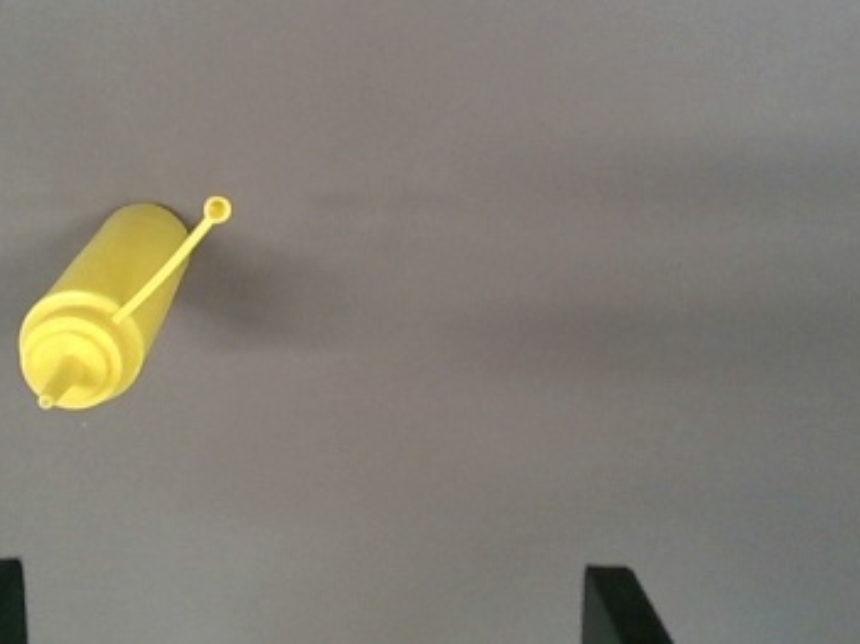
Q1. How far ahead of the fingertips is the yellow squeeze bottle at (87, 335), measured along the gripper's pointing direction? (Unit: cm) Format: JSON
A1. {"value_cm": 19.2}

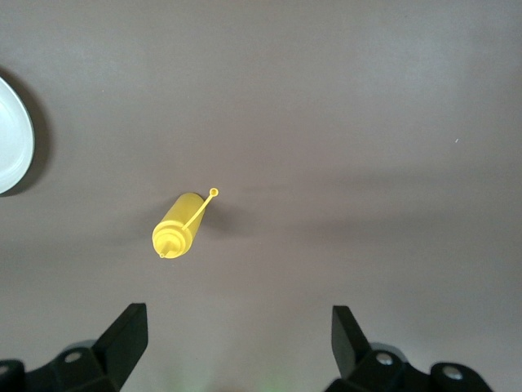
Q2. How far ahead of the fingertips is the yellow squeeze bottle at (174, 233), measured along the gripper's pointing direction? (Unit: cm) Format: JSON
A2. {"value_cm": 20.5}

